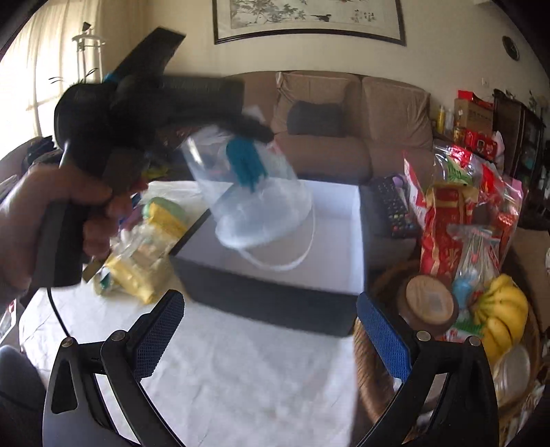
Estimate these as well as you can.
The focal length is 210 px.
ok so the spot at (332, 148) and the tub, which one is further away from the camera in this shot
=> The spot at (332, 148)
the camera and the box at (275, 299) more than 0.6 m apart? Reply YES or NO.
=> NO
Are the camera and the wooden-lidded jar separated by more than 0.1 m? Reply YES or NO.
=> YES
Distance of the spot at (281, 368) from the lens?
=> About 0.257 m
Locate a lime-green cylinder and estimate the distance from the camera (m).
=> No lime-green cylinder in view
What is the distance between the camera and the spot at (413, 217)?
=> About 0.317 m
